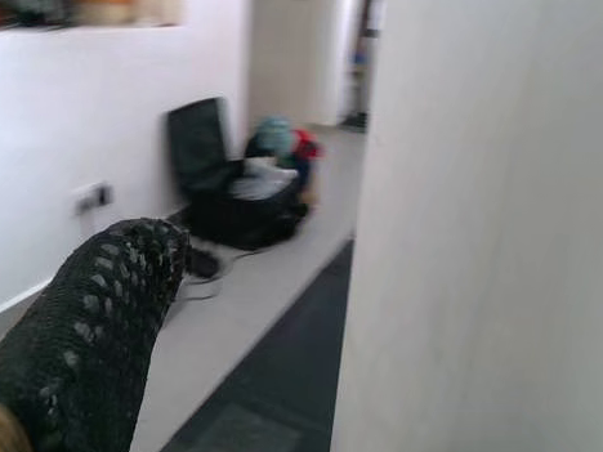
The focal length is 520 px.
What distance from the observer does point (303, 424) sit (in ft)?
1.18

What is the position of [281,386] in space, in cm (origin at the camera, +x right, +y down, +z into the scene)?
(-1.5, 12.0, 39.1)

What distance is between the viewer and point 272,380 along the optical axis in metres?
0.40

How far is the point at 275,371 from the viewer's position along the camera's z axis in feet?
1.33

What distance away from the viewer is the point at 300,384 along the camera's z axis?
0.40 meters

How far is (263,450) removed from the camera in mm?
338

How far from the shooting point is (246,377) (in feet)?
1.30

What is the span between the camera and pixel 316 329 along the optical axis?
45.9cm

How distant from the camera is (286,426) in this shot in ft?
1.17

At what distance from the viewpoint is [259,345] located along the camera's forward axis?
43.4 centimetres

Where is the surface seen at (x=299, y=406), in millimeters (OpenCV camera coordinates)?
(-2, 129, 375)
